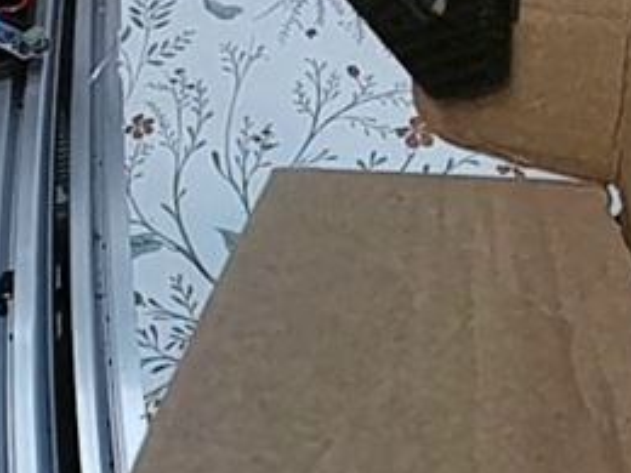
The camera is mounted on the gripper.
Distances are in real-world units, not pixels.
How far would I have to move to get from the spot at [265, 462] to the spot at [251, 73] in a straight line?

13.5 inches.

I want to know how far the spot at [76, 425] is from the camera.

11.9 inches.

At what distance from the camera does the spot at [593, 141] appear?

5.4 inches.

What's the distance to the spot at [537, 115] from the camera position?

5.5 inches.

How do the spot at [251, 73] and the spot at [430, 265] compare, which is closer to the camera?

The spot at [430, 265].

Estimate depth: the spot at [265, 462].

3.0 inches.

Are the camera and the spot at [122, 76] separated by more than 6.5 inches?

Yes.

